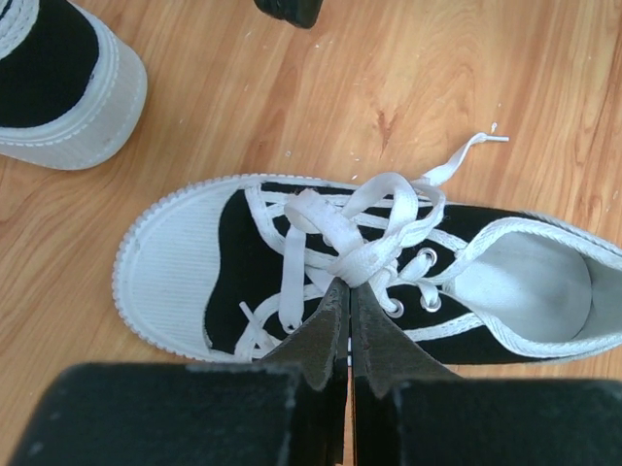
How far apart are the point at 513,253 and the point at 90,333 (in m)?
0.220

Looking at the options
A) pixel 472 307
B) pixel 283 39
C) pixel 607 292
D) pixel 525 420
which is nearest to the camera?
pixel 525 420

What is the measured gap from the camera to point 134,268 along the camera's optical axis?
0.630ft

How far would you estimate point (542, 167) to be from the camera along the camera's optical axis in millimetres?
254

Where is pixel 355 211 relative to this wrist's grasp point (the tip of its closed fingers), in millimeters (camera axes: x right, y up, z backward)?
(3, 28, -21)

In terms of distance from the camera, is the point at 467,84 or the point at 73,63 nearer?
the point at 73,63

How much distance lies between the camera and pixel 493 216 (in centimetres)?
18.3

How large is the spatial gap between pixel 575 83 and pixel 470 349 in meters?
0.210

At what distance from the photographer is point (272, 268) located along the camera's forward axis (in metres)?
0.192

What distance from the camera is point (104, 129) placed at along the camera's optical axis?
8.13 inches

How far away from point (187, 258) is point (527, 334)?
16.6 cm

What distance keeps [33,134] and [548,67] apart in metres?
0.293

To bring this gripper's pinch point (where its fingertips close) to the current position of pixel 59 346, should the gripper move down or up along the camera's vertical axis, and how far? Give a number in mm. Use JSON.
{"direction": "down", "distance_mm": 38}

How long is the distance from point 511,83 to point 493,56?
0.021 metres

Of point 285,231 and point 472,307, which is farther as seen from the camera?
point 285,231

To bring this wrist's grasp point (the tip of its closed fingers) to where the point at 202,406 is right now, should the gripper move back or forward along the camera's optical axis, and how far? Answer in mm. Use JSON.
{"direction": "back", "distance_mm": 115}

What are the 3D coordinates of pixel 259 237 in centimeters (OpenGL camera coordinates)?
(-2.3, -0.2, -19.6)

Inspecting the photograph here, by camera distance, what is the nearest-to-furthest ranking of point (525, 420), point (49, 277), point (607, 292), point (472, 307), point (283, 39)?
point (525, 420)
point (472, 307)
point (607, 292)
point (49, 277)
point (283, 39)

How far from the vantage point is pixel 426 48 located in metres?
0.258

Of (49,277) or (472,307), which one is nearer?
(472,307)

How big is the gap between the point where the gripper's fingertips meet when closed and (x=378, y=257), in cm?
2.8

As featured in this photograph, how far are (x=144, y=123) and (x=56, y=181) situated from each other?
53 millimetres

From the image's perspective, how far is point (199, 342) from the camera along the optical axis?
0.625ft

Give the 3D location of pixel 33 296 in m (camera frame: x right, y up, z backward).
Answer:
(-0.139, -0.032, -0.226)

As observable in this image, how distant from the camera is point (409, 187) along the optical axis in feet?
0.445

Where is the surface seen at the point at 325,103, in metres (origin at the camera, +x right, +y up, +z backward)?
(0.009, 0.076, -0.249)

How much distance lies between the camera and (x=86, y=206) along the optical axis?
0.233 meters
